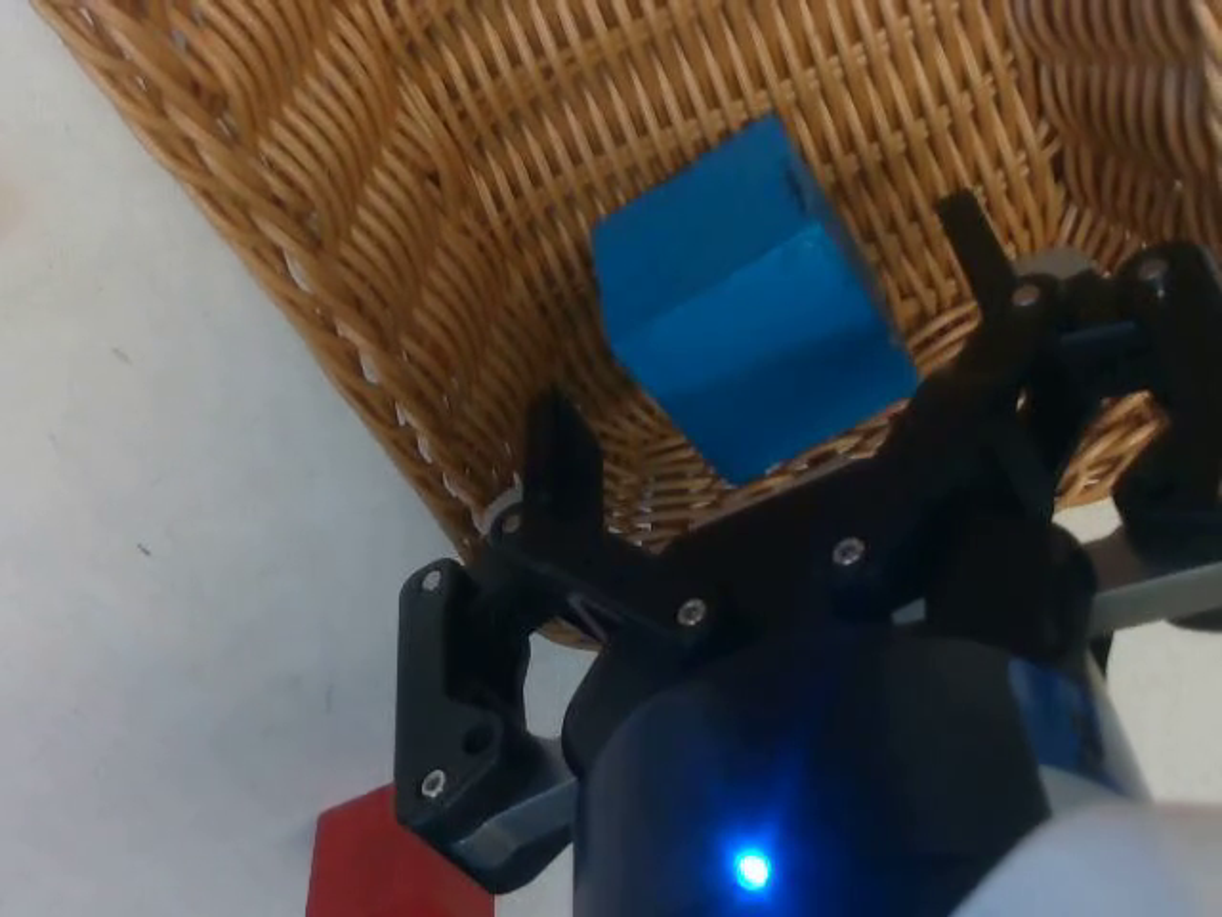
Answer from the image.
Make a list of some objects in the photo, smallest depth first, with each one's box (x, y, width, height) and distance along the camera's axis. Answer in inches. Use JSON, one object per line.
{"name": "blue cube", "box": [594, 117, 324, 366], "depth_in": 9.1}
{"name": "brown wicker basket", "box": [34, 0, 1188, 546], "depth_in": 10.1}
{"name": "red block", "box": [306, 787, 189, 130], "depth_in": 16.3}

